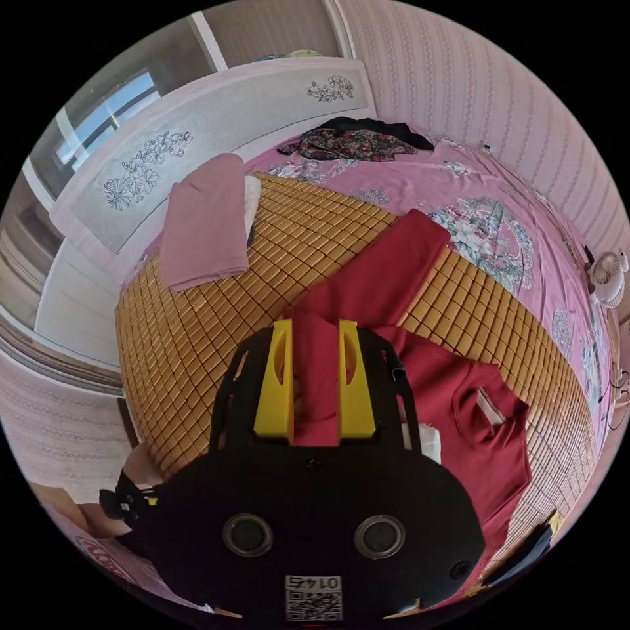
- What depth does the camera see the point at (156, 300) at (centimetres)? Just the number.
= 40.4
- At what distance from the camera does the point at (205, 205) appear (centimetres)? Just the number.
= 32.6
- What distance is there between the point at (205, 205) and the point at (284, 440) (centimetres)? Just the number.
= 47.2
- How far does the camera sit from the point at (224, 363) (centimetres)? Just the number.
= 29.4
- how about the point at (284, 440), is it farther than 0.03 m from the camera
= yes
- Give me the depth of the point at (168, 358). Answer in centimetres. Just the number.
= 32.1
